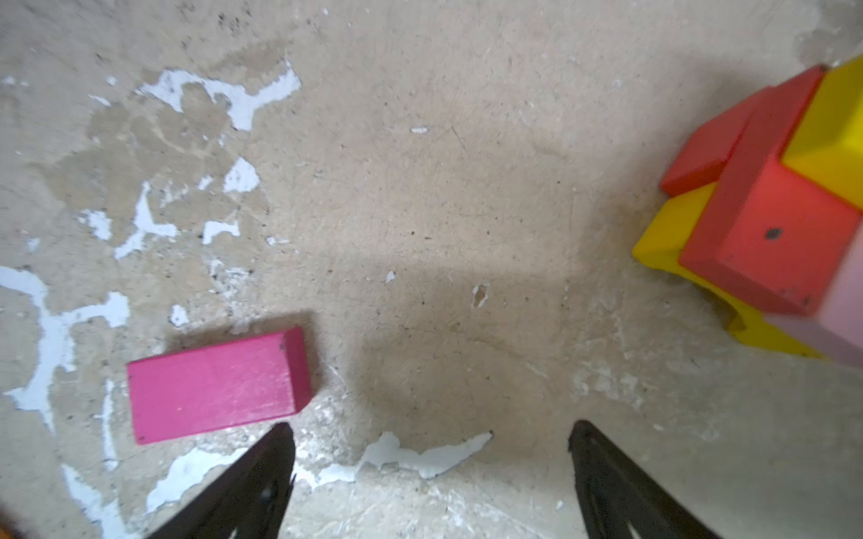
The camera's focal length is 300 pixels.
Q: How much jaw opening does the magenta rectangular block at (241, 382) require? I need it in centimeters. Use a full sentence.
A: The span of the magenta rectangular block at (241, 382) from edge to edge is 2.8cm.
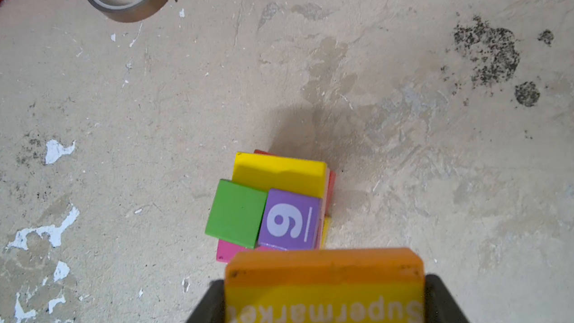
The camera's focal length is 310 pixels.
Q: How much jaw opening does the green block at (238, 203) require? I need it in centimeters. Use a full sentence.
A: The span of the green block at (238, 203) from edge to edge is 3.0cm.
